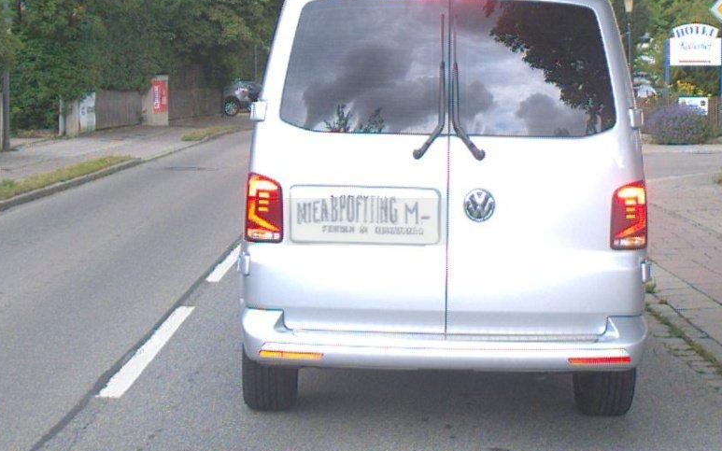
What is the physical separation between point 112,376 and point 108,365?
35 cm

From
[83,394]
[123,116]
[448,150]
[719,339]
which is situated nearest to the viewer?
[448,150]

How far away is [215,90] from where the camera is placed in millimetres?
58925

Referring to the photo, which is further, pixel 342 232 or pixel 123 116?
pixel 123 116

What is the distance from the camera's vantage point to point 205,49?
168ft

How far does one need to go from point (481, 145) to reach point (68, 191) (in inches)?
614

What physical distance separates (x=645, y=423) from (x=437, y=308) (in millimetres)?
990

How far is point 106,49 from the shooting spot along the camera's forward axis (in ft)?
133

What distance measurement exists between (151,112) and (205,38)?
11.7ft

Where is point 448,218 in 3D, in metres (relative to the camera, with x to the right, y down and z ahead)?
(0.37, -0.03, 6.33)

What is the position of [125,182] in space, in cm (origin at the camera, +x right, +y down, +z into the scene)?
(-364, -64, 2347)

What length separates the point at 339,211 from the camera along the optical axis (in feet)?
21.2

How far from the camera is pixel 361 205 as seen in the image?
6458mm

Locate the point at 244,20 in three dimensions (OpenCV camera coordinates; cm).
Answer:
(-397, -666, 5114)

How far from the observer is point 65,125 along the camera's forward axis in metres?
38.4

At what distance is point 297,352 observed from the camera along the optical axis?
6.42 meters

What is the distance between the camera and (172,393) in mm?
7618

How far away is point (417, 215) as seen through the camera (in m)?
6.39

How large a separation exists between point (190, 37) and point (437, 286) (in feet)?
147

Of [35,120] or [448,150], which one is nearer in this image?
[448,150]

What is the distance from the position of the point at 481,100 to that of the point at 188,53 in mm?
52238

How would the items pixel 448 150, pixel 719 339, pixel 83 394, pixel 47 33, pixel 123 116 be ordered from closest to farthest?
pixel 448 150 → pixel 83 394 → pixel 719 339 → pixel 47 33 → pixel 123 116

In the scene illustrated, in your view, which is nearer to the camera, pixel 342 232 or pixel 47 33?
pixel 342 232
